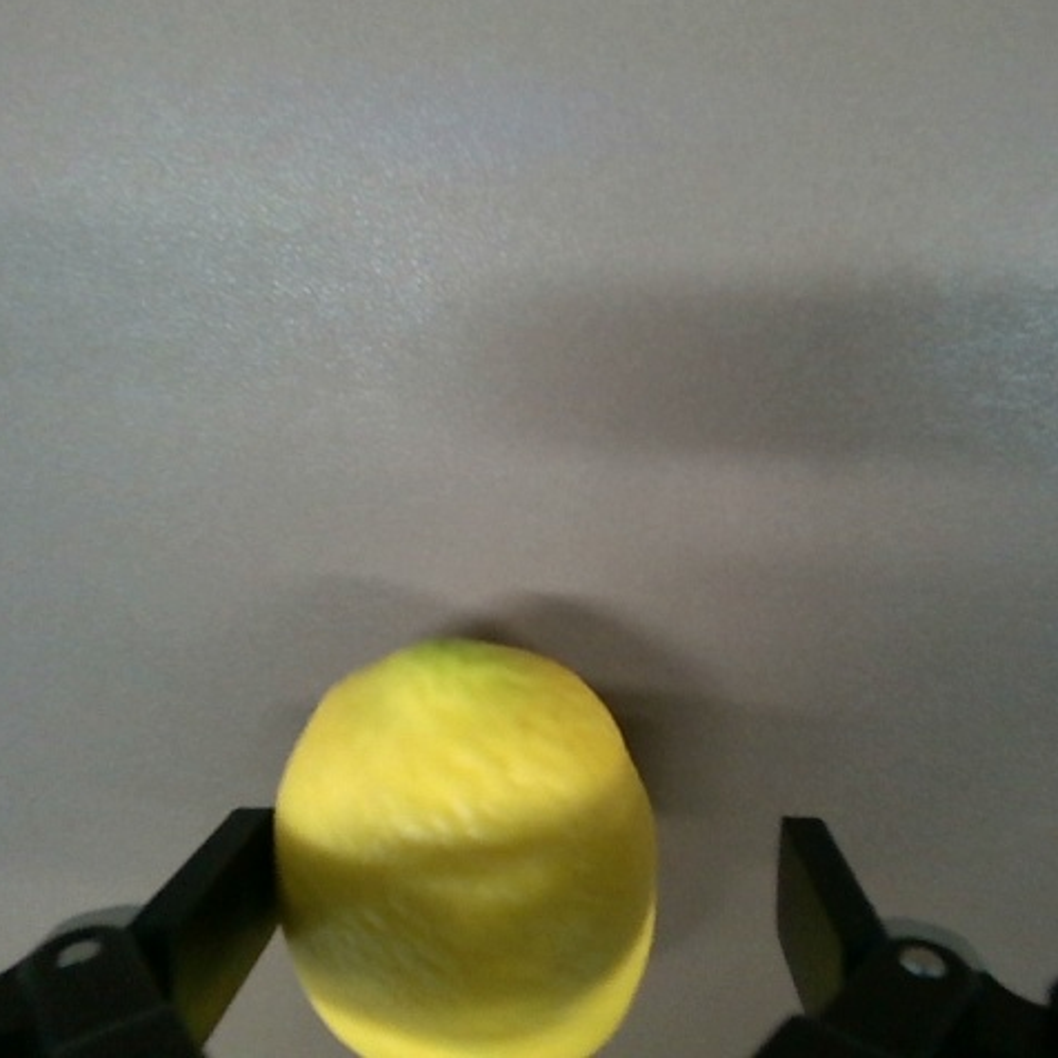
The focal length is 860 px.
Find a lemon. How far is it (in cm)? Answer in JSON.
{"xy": [467, 834], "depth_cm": 12.1}
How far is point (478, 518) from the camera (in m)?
0.16
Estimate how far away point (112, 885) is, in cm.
18.8
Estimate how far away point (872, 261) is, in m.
0.15
